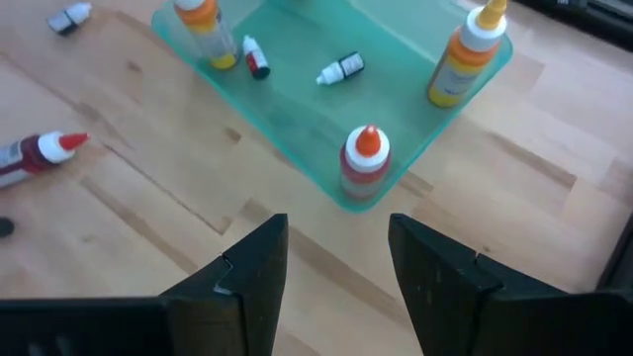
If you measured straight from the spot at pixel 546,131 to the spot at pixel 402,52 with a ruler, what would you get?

15.3 cm

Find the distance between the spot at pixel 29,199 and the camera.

31.8 cm

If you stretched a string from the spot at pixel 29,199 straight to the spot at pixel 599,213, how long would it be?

52.9 cm

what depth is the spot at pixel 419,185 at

28.8 cm

